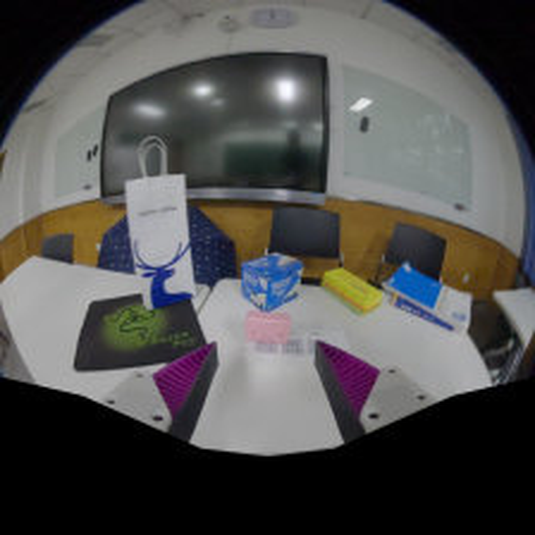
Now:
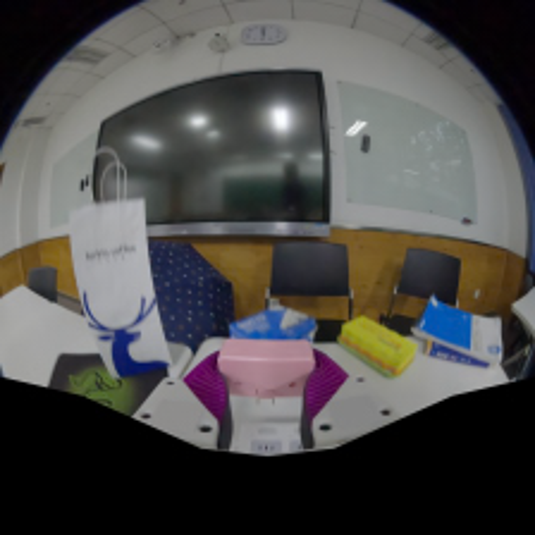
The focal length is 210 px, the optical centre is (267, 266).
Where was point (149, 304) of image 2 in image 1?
[184, 248]
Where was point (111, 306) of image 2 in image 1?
[155, 250]
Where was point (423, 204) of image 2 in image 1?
[417, 184]
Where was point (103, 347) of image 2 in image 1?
[145, 283]
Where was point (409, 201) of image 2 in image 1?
[403, 180]
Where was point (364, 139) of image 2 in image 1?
[363, 120]
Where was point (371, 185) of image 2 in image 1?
[367, 162]
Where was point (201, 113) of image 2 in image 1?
[208, 87]
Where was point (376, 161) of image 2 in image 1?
[373, 140]
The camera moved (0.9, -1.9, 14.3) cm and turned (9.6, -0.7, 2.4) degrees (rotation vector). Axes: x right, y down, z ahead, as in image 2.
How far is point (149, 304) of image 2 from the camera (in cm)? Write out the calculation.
In image 1: (184, 248)
Lens distortion: too large to triangulate
Depth by eye ~ 28.3 cm
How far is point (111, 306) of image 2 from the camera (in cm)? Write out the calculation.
In image 1: (155, 250)
Lens distortion: too large to triangulate
Depth by eye ~ 24.0 cm
